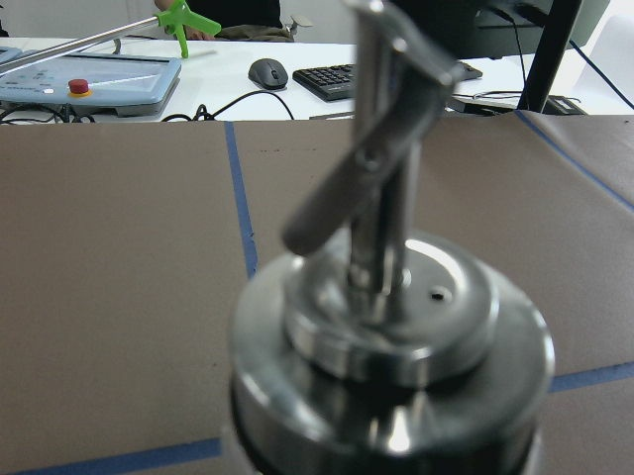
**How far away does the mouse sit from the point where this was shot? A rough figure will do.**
93 centimetres

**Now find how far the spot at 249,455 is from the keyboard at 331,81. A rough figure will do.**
89 centimetres

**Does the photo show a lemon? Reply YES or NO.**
NO

